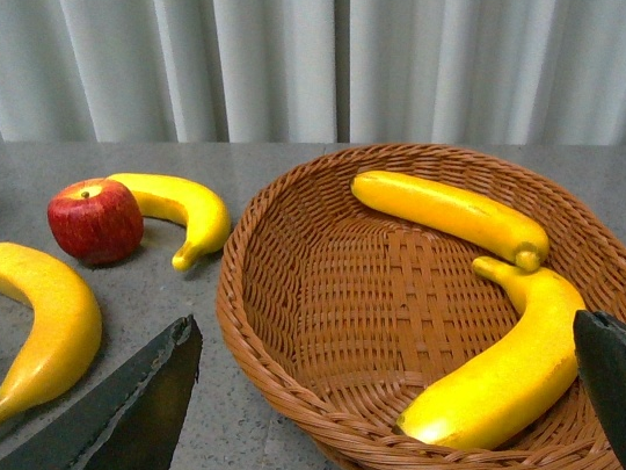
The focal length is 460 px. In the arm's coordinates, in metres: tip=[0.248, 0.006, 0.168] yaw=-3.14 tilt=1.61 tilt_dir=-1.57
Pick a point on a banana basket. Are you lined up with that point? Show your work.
Banana basket: at (349, 305)
Spot straight below the gripper: below the picture
Gap right in the picture ≈ -0.003 m
Gap up in the picture ≈ 0.187 m
Picture right, in the arm's axes = (cos(yaw), sin(yaw)) = (cos(-3.14), sin(-3.14)) = (-1.000, -0.002)
Picture up, in the arm's axes = (-sin(yaw), cos(yaw)) = (0.002, -1.000)
Move = gap right × picture right + gap up × picture up = -0.003 × (-1.000, -0.002) + 0.187 × (0.002, -1.000) = (0.003, -0.187) m
Target = tip + move = (0.248, 0.006) + (0.003, -0.187) = (0.251, -0.181) m
Length of the move = √(0.003² + (-0.187)²) = 0.187 m
Lined up (within 0.02 m)? 0.187 ≥ 0.02, so no
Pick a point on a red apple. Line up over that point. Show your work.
Red apple: at (96, 224)
Spot straight below the gripper: below the picture
Gap right in the picture ≈ -0.203 m
Gap up in the picture ≈ 0.246 m
Picture right, in the arm's axes = (cos(yaw), sin(yaw)) = (cos(-3.14), sin(-3.14)) = (-1.000, -0.002)
Picture up, in the arm's axes = (-sin(yaw), cos(yaw)) = (0.002, -1.000)
Move = gap right × picture right + gap up × picture up = -0.203 × (-1.000, -0.002) + 0.246 × (0.002, -1.000) = (0.203, -0.246) m
Target = tip + move = (0.248, 0.006) + (0.203, -0.246) = (0.451, -0.240) m
Length of the move = √(0.203² + (-0.246)²) = 0.319 m
Already lined up (within 0.02 m)? 0.319 ≥ 0.02, so no
